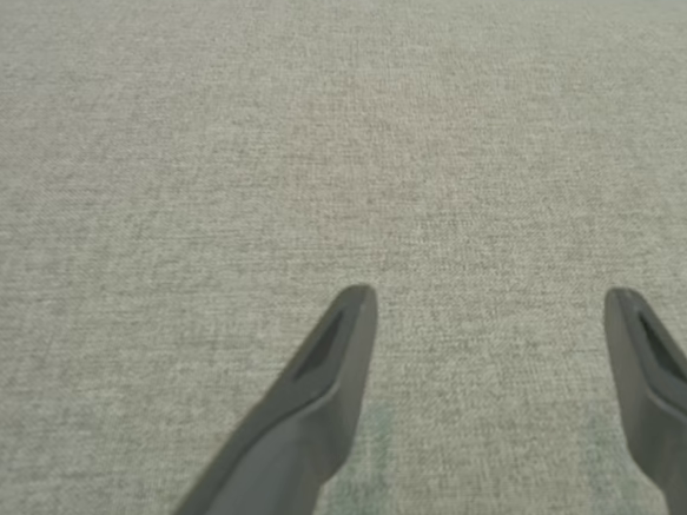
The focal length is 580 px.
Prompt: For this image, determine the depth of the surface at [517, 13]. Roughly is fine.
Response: approximately 27 centimeters

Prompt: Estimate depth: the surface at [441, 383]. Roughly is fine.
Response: approximately 13 centimeters

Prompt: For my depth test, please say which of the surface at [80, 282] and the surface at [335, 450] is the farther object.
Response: the surface at [80, 282]

